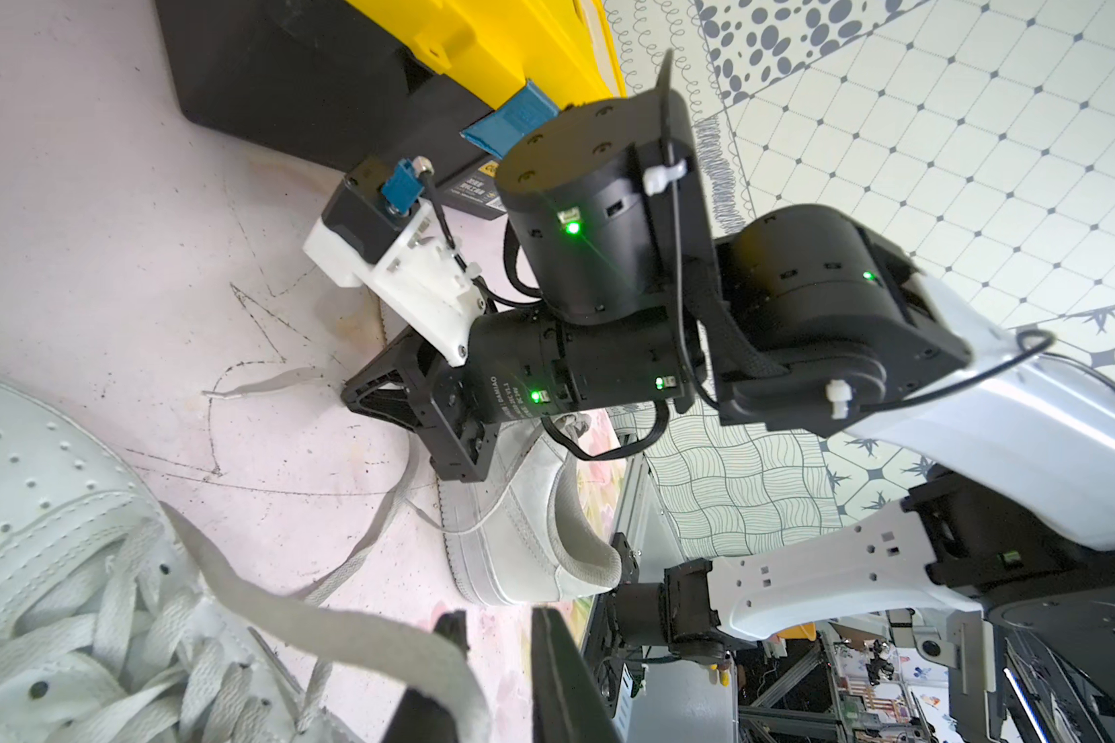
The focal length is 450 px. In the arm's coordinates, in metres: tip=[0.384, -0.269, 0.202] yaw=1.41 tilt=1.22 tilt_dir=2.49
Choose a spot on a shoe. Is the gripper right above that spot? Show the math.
Shoe: at (523, 546)
Spot straight below the gripper: (251, 642)
Gap right in the picture ≈ 0.182 m
Gap up in the picture ≈ 0.057 m
Picture right, in the arm's axes = (cos(yaw), sin(yaw)) = (cos(1.41), sin(1.41)) = (0.160, 0.987)
Picture up, in the arm's axes = (-sin(yaw), cos(yaw)) = (-0.987, 0.160)
Move = gap right × picture right + gap up × picture up = 0.182 × (0.160, 0.987) + 0.057 × (-0.987, 0.160) = (-0.027, 0.189) m
Goal = tip + move = (0.384, -0.269) + (-0.027, 0.189) = (0.357, -0.080) m
Distance to move = √((-0.027)² + 0.189²) = 0.191 m
Lined up (within 0.02 m)? 0.191 ≥ 0.02, so no
